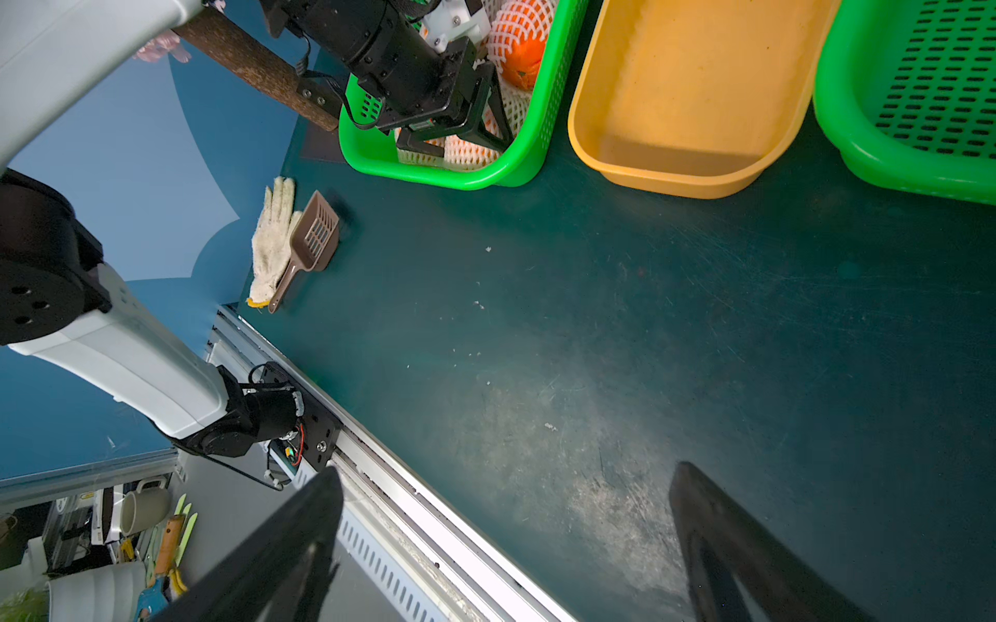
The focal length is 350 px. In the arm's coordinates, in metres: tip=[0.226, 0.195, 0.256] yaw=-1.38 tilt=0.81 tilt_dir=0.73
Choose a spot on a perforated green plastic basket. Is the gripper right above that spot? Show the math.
Perforated green plastic basket: pixel (368, 147)
Going straight down, the gripper lands at: (634, 409)
Gap right in the picture ≈ -0.269 m
Gap up in the picture ≈ 0.271 m
Picture right, in the arm's axes = (cos(yaw), sin(yaw)) = (cos(-1.38), sin(-1.38)) = (0.190, -0.982)
Picture up, in the arm's axes = (-sin(yaw), cos(yaw)) = (0.982, 0.190)
Move = gap right × picture right + gap up × picture up = -0.269 × (0.190, -0.982) + 0.271 × (0.982, 0.190) = (0.215, 0.316) m
Goal = tip + move = (0.226, 0.195) + (0.215, 0.316) = (0.441, 0.511) m
Distance to move = √(0.215² + 0.316²) = 0.382 m
Lined up (within 0.02 m)? 0.382 ≥ 0.02, so no
